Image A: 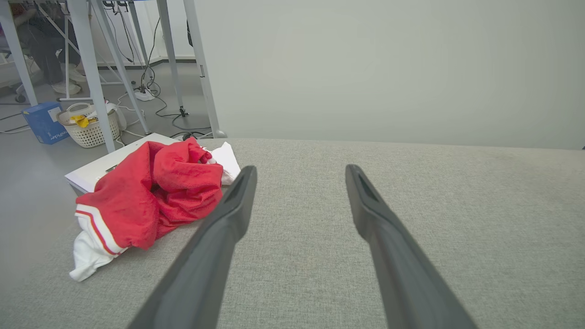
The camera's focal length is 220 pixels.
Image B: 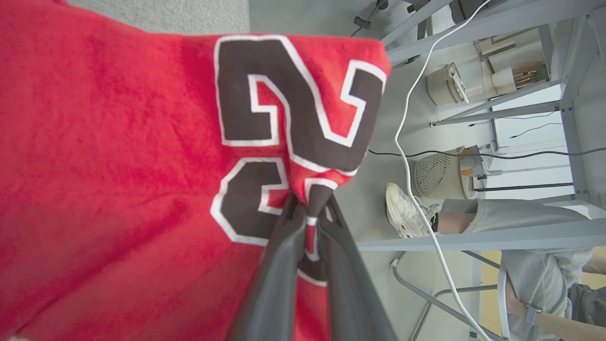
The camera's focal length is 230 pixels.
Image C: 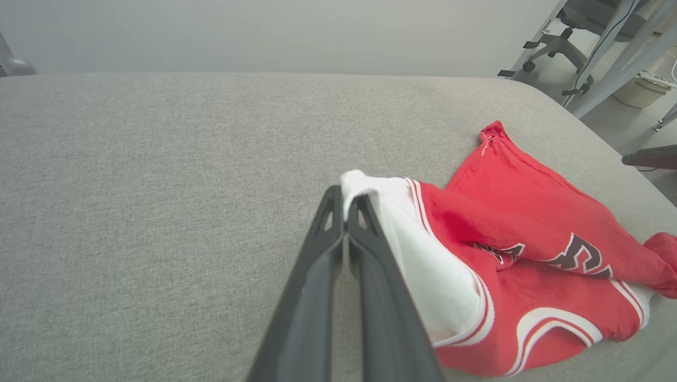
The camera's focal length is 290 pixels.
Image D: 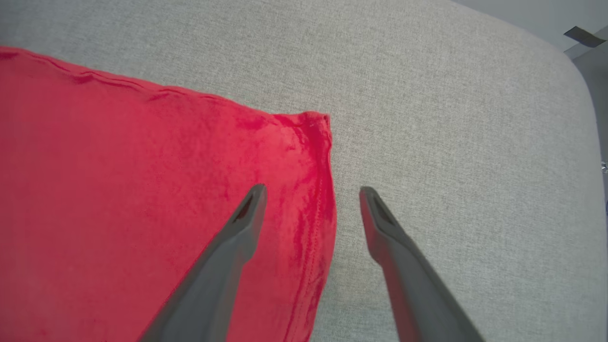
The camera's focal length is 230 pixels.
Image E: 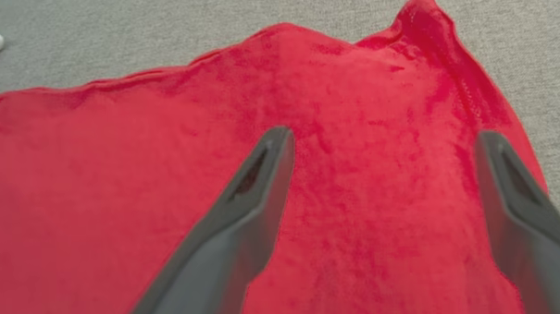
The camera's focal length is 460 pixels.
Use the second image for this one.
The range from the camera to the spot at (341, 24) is 47.0 inches.
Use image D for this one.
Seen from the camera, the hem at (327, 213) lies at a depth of 6.2 inches.
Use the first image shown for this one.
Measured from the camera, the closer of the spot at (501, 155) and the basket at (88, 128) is the spot at (501, 155).
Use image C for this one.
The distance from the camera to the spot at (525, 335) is 8.8 inches.
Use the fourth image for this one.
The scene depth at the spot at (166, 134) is 6.0 inches.
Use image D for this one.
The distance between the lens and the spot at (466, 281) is 6.5 inches.
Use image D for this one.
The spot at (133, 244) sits 5.4 inches from the camera.
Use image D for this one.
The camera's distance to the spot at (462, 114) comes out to 7.5 inches.
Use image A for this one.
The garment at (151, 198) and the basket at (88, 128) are 42.9 inches apart.
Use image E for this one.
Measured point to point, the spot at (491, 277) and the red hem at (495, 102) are 2.6 inches apart.
